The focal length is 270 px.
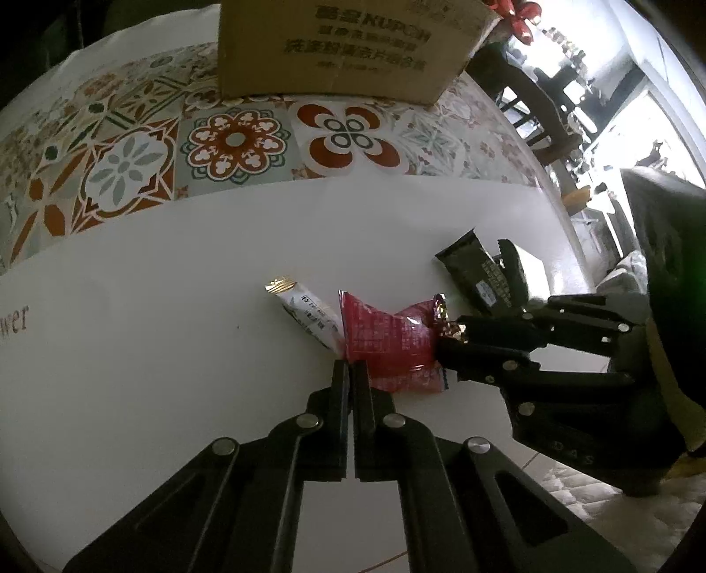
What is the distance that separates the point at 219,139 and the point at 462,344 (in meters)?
0.213

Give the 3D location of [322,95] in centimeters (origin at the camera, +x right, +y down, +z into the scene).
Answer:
(-2.6, -19.2, 20.1)

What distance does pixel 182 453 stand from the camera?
0.105 m

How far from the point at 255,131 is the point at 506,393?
230 mm

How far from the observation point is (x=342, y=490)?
0.124 meters

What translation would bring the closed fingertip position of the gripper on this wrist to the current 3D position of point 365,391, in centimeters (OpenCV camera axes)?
(0.6, -0.1, -3.3)

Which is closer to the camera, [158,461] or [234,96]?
[158,461]

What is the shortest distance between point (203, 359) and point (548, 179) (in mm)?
470

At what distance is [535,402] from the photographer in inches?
3.33

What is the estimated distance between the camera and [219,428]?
116 mm

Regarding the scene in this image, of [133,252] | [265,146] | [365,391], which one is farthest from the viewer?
[265,146]

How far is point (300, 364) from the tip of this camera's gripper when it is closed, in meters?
0.027

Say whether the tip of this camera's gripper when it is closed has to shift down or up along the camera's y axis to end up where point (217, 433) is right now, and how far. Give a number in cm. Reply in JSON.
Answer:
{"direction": "down", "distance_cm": 3.4}

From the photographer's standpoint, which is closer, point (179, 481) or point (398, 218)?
point (179, 481)

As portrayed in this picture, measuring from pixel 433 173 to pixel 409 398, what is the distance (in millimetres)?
184

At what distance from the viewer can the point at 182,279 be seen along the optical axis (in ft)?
0.424

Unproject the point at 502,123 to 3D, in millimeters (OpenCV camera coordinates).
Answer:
(245, -283, 315)

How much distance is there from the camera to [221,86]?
0.150m

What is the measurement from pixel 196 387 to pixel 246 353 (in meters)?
0.033

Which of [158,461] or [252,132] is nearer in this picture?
[158,461]

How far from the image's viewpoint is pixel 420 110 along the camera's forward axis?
0.241m

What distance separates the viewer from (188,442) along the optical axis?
0.354 feet

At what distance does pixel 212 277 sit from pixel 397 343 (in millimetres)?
104

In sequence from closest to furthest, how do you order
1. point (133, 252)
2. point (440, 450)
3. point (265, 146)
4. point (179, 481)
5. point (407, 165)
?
point (179, 481) → point (440, 450) → point (133, 252) → point (265, 146) → point (407, 165)

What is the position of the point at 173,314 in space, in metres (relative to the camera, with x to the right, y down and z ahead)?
(-0.094, 0.008, 0.123)

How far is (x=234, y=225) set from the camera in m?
0.146

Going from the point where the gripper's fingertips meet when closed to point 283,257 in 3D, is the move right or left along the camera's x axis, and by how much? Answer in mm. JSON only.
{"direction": "left", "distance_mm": 38}
